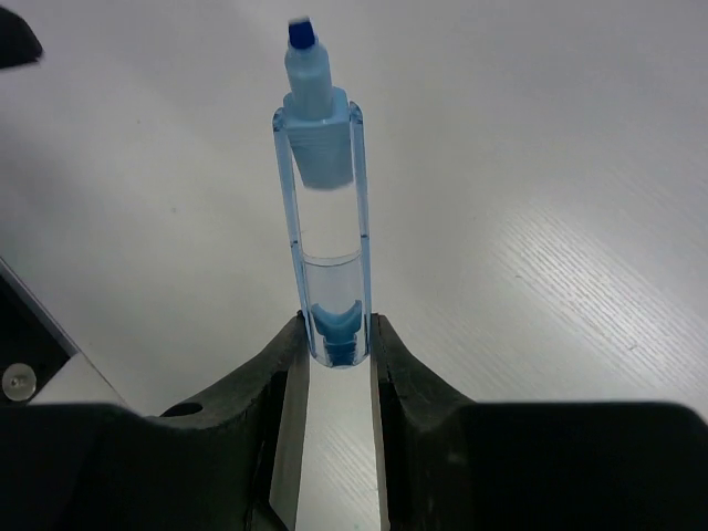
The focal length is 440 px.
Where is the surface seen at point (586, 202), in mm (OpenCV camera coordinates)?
(158, -45, 298)

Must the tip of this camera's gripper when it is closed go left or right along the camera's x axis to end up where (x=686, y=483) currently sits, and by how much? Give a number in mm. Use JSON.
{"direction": "right", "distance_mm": 28}

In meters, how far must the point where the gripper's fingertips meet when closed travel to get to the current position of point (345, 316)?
0.007

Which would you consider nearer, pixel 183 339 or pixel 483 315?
pixel 483 315

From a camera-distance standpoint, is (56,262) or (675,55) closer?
(675,55)

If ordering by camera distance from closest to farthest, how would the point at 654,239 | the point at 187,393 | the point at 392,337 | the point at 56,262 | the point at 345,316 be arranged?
the point at 392,337 → the point at 345,316 → the point at 654,239 → the point at 187,393 → the point at 56,262

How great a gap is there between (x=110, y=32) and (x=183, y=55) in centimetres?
7.1

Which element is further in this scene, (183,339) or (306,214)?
(183,339)

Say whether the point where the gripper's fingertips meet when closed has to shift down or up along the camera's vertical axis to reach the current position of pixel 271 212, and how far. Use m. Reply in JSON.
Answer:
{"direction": "up", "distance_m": 0.061}

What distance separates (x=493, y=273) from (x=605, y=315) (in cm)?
7.8

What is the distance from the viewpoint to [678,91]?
0.30m

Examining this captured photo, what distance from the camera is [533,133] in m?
0.31

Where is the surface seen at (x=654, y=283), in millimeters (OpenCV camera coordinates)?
(199, 10, 288)

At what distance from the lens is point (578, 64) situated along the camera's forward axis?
30.6cm

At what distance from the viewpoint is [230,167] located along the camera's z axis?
0.33 m

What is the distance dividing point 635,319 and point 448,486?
308 mm

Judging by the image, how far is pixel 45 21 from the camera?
14.44 inches

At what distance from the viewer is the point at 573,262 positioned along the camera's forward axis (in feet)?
0.97

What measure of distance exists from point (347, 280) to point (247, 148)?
230 millimetres

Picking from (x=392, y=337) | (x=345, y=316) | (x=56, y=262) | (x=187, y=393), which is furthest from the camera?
(x=56, y=262)

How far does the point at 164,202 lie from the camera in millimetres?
338

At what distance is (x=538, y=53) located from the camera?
0.31 meters

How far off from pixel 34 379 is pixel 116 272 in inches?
4.00

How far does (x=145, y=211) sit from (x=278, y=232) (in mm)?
110

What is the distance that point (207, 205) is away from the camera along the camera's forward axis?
1.094ft

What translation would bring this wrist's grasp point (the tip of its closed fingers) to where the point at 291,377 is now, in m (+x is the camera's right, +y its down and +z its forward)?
(-0.009, 0.005, -0.053)

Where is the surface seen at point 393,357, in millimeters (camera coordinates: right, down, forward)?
(9, 21, 103)
